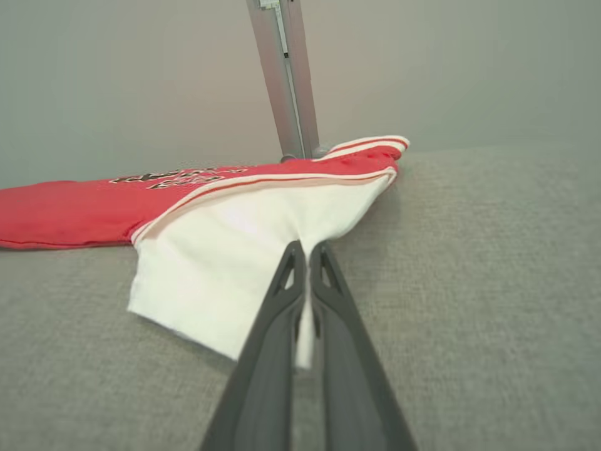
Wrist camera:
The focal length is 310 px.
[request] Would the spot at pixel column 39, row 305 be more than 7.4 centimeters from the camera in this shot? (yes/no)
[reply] yes
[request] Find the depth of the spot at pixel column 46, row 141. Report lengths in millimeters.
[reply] 552 millimeters
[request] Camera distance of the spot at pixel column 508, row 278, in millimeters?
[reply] 130 millimeters
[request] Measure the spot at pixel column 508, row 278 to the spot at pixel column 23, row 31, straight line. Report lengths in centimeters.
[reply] 63.1 centimeters
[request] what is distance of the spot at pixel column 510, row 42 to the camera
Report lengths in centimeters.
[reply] 35.3 centimeters
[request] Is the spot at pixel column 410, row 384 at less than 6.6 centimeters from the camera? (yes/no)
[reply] no
